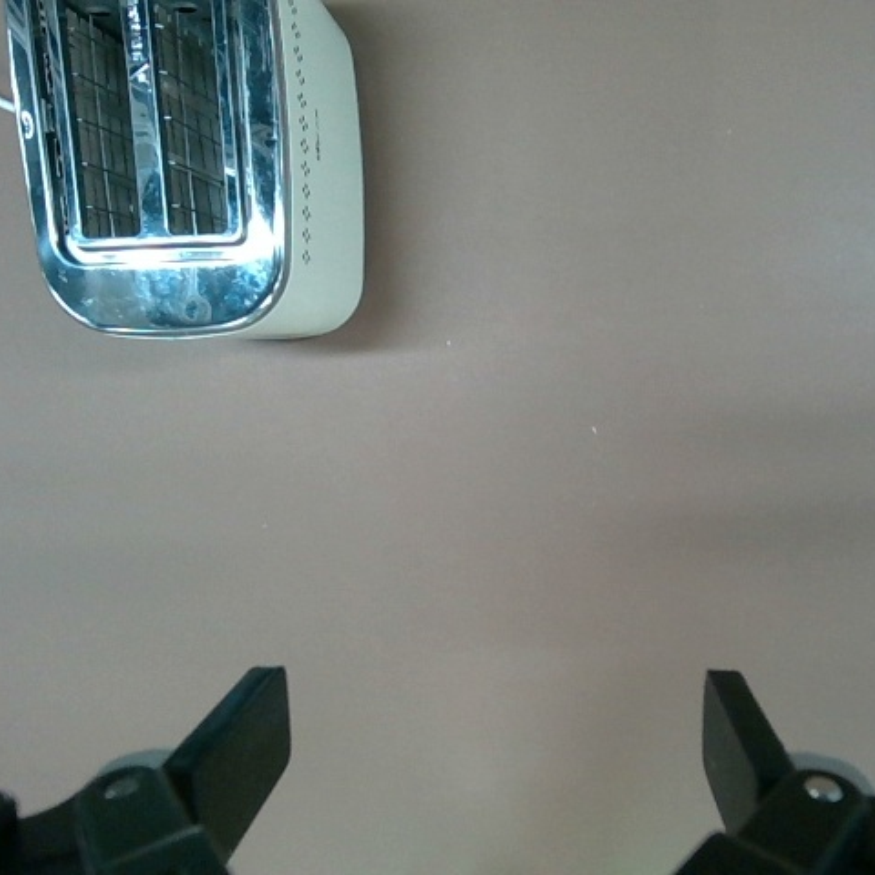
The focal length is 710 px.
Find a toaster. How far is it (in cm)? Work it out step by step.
Pixel: (192, 126)
Opposite edges: (26, 168), (360, 168)
Apparent size = 360 - 26 = 334 px
Real size ≈ 20.5 cm
Distance = focal length * real size / apparent size = 710 * 20.5 / 334 = 43.6 cm
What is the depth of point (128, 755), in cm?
64.5
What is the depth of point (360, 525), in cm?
60.9
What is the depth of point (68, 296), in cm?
41.4
